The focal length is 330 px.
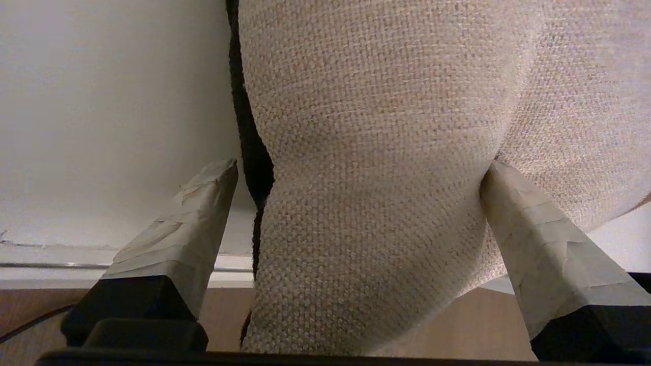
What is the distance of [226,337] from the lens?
0.63 metres

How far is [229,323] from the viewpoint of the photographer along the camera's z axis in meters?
0.62

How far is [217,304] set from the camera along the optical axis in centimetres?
60.3

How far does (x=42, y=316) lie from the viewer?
473 mm
